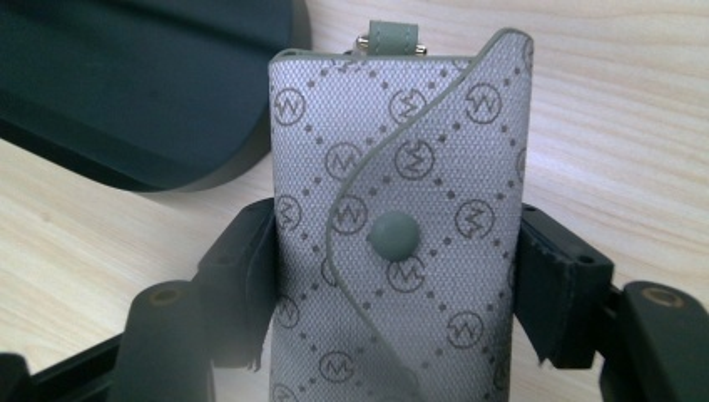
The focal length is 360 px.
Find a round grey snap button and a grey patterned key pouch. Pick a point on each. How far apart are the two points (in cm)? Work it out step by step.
Round grey snap button: at (395, 238), depth: about 7.7 cm
Grey patterned key pouch: at (400, 124), depth: about 7.6 cm
Offset across the image: about 2.4 cm
Depth offset = 7.7 - 7.6 = 0.1 cm
Straight-line distance = sqrt(offset across the image^2 + depth offset^2) = sqrt(2.4^2 + 0.1^2) = 2.4 cm
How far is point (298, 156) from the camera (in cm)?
7.9
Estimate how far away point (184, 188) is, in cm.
17.5
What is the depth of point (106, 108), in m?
0.210
